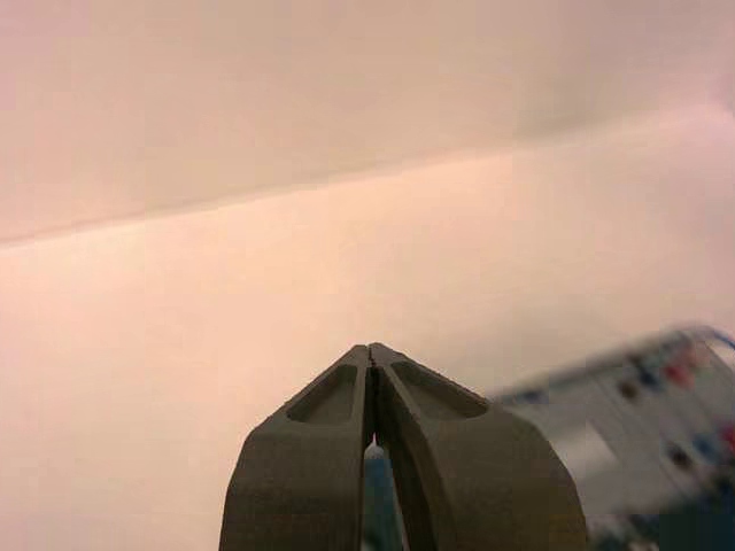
**Which of pixel <705, 427> and pixel <294, 215> is the camera farther from? Tell me briefly.**
Pixel <294, 215>, I'd say.

**Find the real distance, not the image one, between pixel <280, 39> and pixel <294, 215>. Tell me briefly.**
216 millimetres or so.

**Based on this photo, what's the distance between pixel <500, 444> and pixel <660, 161>? Tell me briefly.**
Just about 812 millimetres.

**How far away does pixel <280, 39> sit from the point where this was shot? Tell me briefly.**
514 millimetres or so.

**what depth is pixel <500, 444> at
Tell me briefly.**
Its depth is about 79 millimetres.

**Report the depth value at pixel <187, 229>. Tell me briefly.**
It's about 628 millimetres away.

